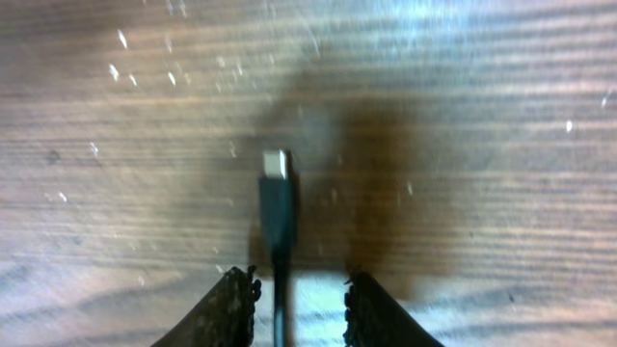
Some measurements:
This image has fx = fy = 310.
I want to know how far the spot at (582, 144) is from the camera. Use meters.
0.082 metres

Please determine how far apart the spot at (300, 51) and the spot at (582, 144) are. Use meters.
0.080 metres

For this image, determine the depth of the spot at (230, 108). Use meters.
0.096 metres

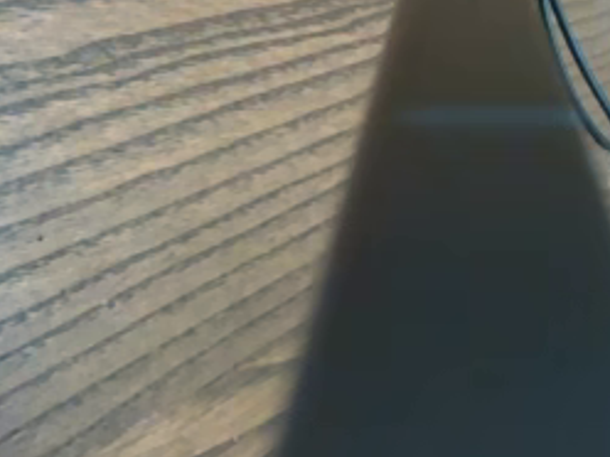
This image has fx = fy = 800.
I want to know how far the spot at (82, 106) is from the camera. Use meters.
0.175 metres

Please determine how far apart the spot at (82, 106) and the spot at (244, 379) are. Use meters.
0.073 metres

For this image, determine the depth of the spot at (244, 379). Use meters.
0.201 metres

